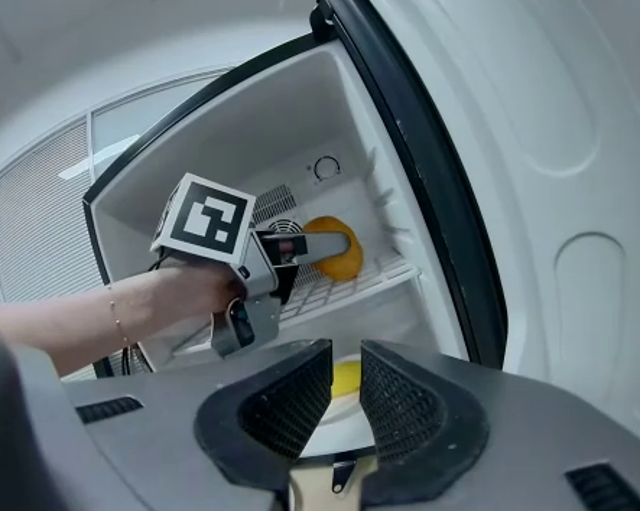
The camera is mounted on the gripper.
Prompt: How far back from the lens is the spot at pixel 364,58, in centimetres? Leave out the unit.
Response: 10

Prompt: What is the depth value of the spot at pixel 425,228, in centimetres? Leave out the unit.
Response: 16

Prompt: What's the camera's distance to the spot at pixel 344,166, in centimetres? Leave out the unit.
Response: 35

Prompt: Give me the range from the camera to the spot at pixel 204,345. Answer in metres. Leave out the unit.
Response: 0.27

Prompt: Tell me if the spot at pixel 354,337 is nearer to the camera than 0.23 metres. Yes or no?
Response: no

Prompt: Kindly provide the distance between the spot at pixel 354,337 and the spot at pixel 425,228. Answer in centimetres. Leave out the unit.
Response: 29

